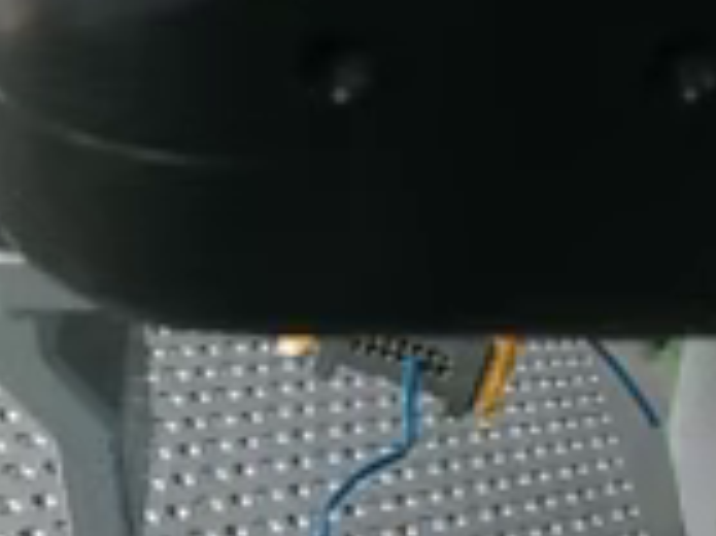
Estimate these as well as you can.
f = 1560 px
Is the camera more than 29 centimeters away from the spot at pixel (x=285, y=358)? Yes
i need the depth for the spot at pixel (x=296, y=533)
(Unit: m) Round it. Estimated at 0.50 meters.
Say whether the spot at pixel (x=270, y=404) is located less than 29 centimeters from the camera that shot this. No
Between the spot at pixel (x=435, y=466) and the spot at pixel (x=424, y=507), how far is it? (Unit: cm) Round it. ~3 centimeters
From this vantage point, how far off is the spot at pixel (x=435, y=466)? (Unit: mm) 582 millimeters.
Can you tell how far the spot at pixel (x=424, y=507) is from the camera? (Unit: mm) It's about 551 millimeters away.
